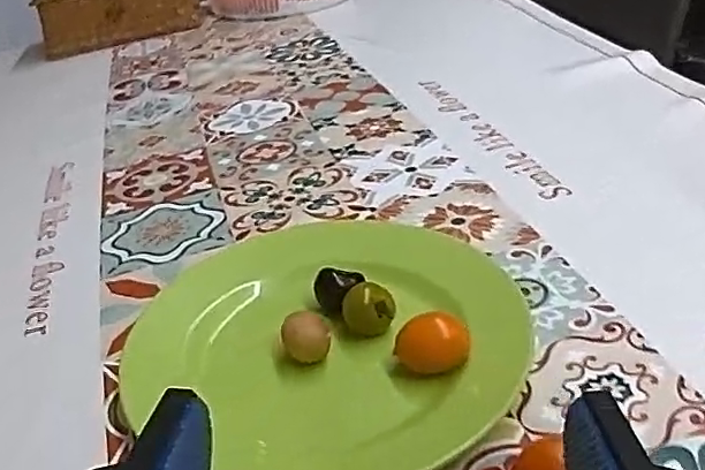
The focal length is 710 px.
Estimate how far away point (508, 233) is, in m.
0.47
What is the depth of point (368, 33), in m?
0.91
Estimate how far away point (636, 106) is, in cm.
64.7
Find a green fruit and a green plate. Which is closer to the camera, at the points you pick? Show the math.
Green fruit: at (366, 304), depth ≈ 37.8 cm
Green plate: at (340, 429), depth ≈ 33.3 cm
Comparison: 33.3 < 37.8
Answer: green plate
